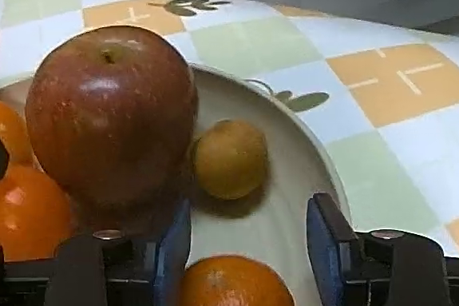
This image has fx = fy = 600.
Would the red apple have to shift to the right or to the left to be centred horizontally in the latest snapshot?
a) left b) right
b)
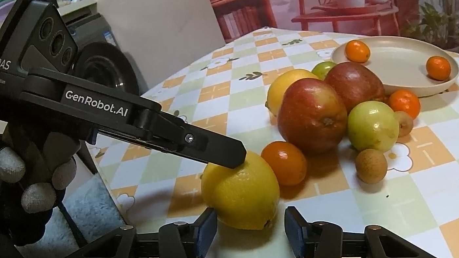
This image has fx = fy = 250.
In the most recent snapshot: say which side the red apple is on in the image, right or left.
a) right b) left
a)
